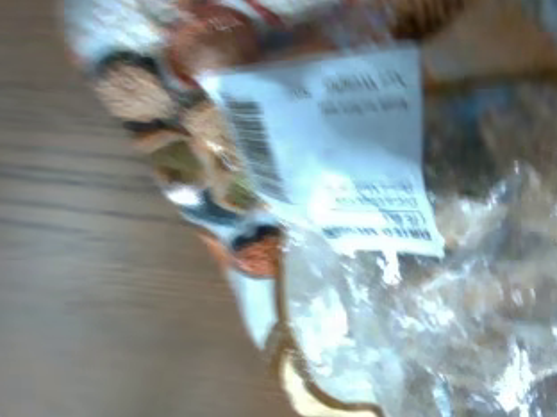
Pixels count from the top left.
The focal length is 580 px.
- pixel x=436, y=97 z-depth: 0.10 m
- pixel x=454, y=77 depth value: 0.10 m
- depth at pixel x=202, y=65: 0.12 m
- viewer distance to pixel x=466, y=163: 0.10 m
